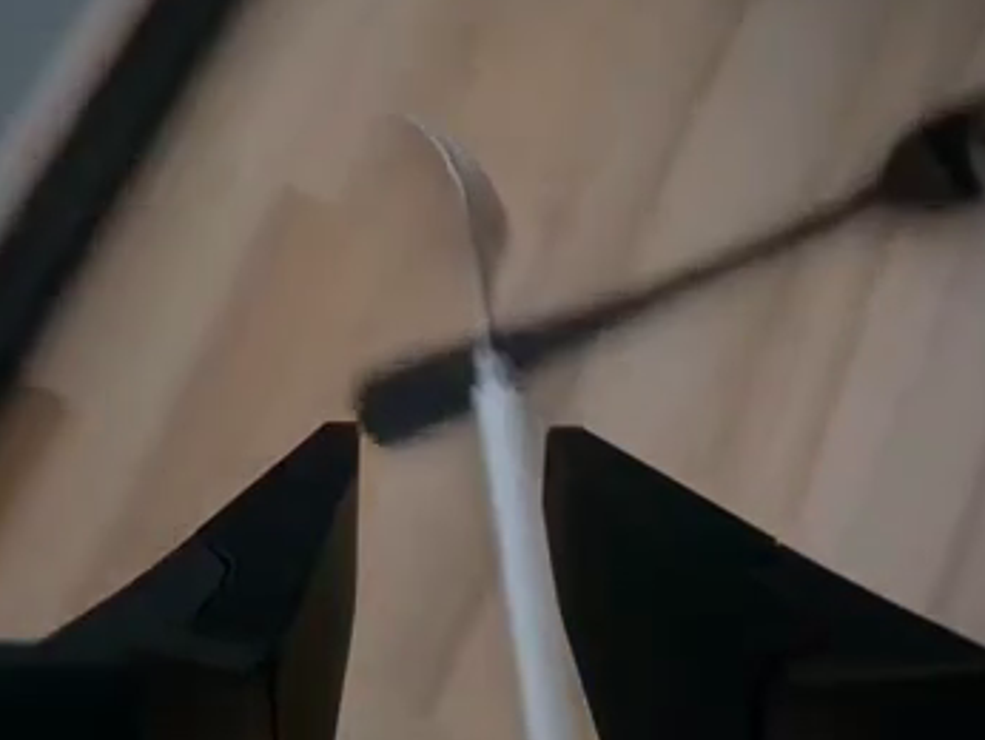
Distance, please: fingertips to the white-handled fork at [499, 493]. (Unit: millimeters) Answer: 106
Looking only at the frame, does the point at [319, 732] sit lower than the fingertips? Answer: yes
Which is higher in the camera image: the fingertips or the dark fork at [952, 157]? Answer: the dark fork at [952, 157]
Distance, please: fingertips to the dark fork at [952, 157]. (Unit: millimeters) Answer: 174
